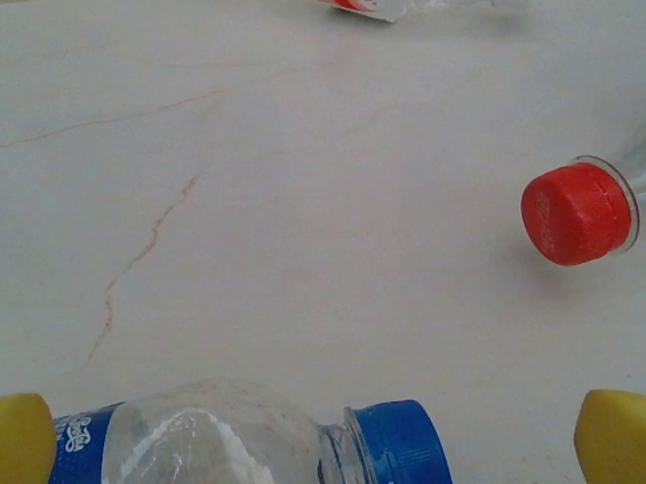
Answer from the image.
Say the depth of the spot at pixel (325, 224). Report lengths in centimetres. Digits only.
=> 21.2
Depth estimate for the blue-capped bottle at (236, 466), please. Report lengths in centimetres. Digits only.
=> 10.8
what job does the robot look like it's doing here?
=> Probably picking up plastic bottles.
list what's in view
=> A clear bottle with a blue cap and blue label, part of a clear bottle with a red cap, a partly visible clear item with a red and white label at the top edge, and two yellow gripper tips, over a pale veined surface.
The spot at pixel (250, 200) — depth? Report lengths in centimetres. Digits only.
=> 22.5
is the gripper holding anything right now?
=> No, it's empty.
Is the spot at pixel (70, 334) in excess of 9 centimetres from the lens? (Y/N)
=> Y
